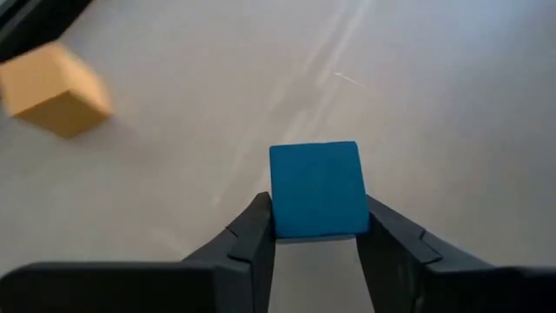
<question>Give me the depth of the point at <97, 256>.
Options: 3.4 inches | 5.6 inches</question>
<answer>5.6 inches</answer>
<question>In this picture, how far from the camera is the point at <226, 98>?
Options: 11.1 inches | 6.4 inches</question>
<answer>6.4 inches</answer>
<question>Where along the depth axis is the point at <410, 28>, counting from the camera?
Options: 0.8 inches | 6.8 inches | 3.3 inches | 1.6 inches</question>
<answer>6.8 inches</answer>
